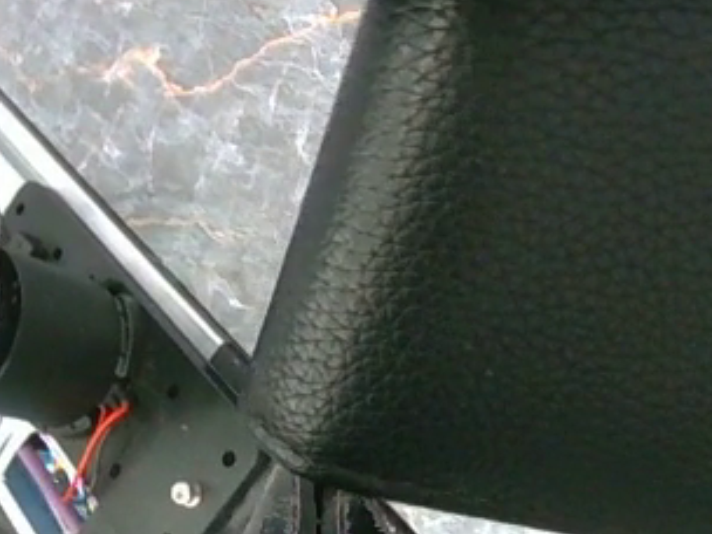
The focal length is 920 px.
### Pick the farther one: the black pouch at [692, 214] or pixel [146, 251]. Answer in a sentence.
Of the black pouch at [692, 214] and pixel [146, 251], the one with the larger depth is pixel [146, 251].

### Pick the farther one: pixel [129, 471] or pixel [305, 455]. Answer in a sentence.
Of pixel [129, 471] and pixel [305, 455], the one with the larger depth is pixel [129, 471].

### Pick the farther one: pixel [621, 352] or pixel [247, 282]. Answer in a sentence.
Of pixel [621, 352] and pixel [247, 282], the one with the larger depth is pixel [247, 282].

